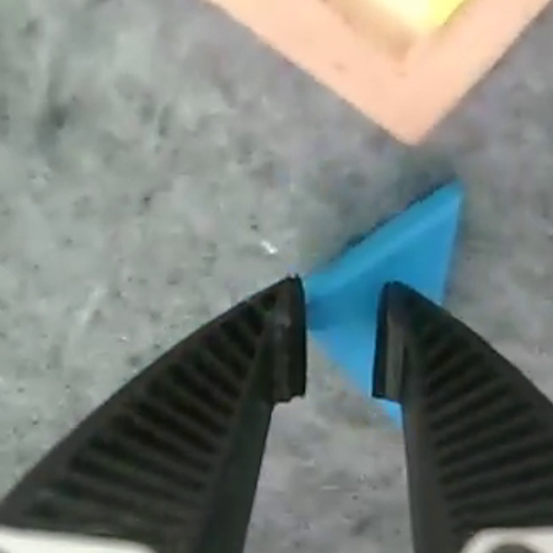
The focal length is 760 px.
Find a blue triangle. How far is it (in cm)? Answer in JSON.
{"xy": [405, 252], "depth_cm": 11.9}
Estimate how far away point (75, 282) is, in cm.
13.3
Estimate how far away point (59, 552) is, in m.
0.073
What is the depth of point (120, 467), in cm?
8.6
